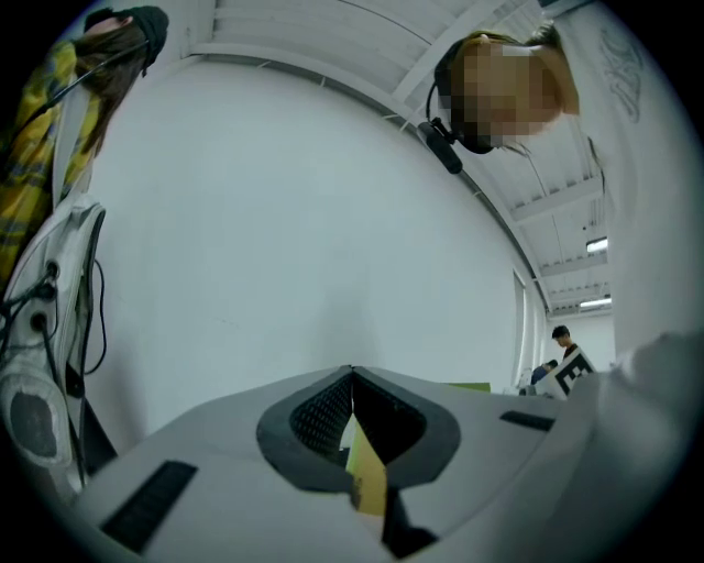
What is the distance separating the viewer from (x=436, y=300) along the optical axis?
0.827 m

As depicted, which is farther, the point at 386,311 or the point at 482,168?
the point at 482,168

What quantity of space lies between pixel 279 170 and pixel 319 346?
2.337ft

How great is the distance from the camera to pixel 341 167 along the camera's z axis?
0.725 metres

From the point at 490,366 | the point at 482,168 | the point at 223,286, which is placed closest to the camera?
the point at 223,286

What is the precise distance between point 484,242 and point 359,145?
1358 mm

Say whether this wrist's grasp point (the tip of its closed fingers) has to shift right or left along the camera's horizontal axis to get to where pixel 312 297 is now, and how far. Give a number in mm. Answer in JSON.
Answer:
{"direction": "left", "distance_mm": 141}

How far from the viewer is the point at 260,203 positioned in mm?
531

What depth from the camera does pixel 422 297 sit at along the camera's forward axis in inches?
30.97

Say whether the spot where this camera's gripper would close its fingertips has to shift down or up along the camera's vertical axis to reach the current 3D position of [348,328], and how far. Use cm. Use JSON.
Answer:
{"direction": "down", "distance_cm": 11.0}

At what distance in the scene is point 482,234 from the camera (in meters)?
1.303

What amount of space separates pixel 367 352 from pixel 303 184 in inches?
28.71

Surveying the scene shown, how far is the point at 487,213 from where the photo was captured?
5.023 feet

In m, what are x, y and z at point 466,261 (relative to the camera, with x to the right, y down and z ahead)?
(0.834, -0.163, 1.060)

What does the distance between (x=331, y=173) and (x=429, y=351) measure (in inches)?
38.55

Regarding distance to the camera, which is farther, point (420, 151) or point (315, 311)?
point (420, 151)

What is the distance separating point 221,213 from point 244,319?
37.3cm

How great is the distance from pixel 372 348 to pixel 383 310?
15.7 centimetres

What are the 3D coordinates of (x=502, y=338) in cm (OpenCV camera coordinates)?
(139.4, 50.8, 119.0)

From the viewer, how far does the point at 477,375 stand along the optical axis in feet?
3.022

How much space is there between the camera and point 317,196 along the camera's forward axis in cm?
63.9

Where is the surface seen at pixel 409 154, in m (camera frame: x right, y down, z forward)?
(0.437, -0.978, 1.033)

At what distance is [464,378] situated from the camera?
0.844 m

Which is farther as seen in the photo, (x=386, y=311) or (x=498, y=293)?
(x=498, y=293)

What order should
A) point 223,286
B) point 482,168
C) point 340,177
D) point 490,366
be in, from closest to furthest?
point 223,286, point 340,177, point 490,366, point 482,168

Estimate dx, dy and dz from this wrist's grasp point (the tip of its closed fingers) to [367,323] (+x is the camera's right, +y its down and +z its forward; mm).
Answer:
(54, 103, 519)

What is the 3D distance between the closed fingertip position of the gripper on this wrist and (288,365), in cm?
47.2
